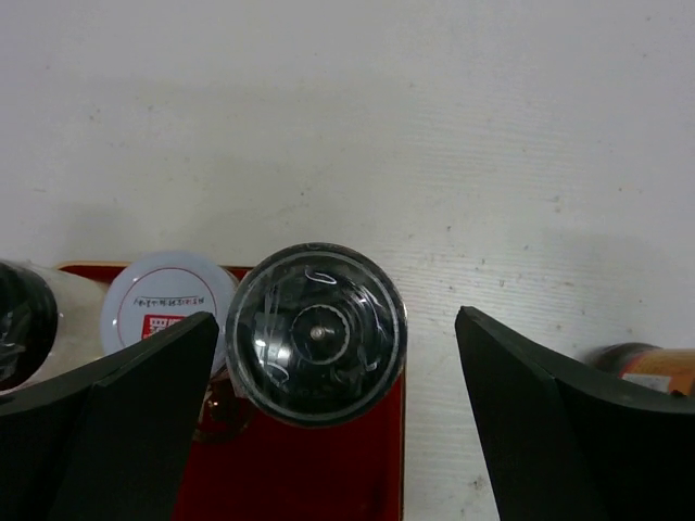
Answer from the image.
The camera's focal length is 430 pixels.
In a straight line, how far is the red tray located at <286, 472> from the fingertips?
approximately 158 millimetres
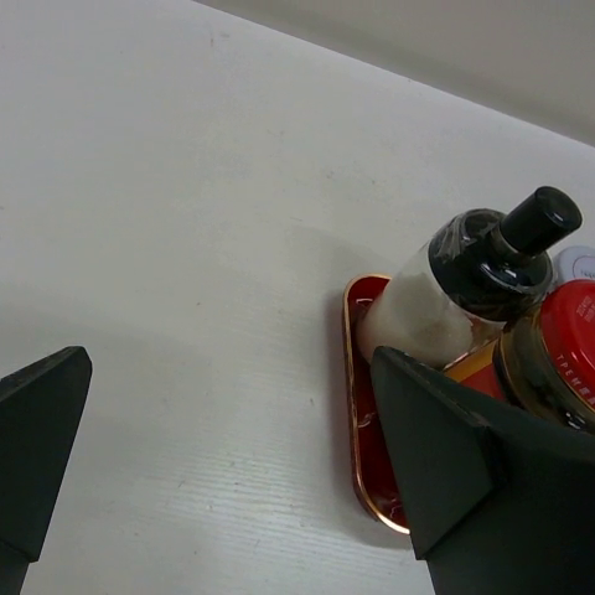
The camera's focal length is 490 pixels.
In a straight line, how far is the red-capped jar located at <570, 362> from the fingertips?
approximately 131 millimetres
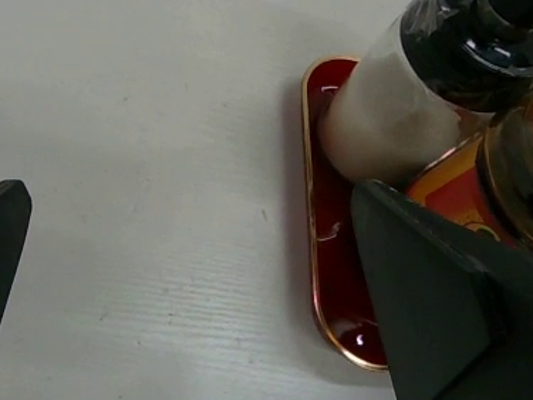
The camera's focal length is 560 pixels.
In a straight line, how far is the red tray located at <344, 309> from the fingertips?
approximately 147 millimetres
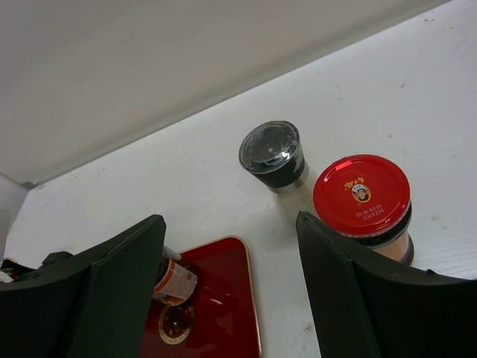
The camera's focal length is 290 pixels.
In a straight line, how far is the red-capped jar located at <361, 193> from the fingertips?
approximately 107 millimetres
